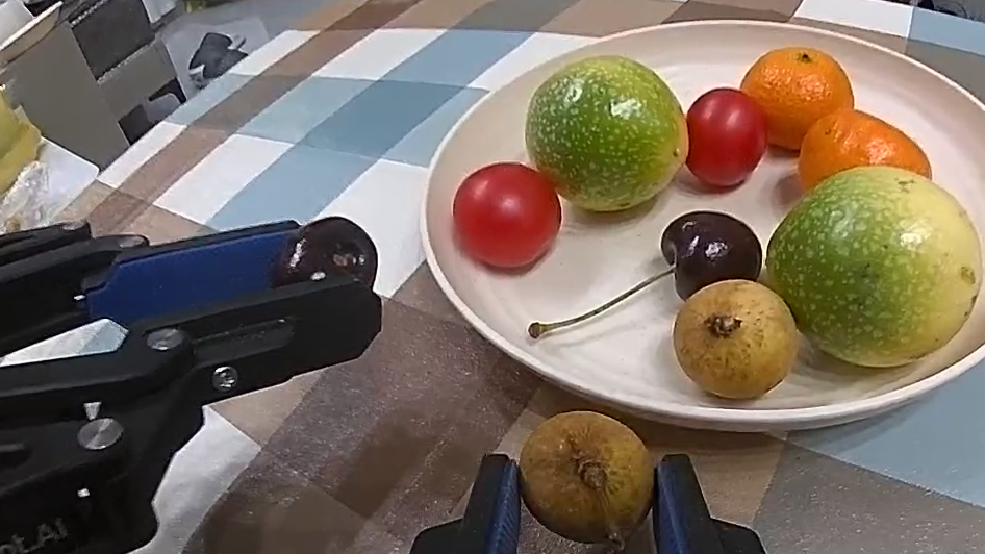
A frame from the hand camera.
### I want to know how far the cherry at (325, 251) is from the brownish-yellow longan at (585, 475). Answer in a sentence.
The real-world distance between the cherry and the brownish-yellow longan is approximately 7.7 cm.

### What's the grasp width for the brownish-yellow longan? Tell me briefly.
The brownish-yellow longan is approximately 2.5 cm in width.

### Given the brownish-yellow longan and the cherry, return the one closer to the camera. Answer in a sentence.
Of the brownish-yellow longan and the cherry, nearest the camera position is the brownish-yellow longan.

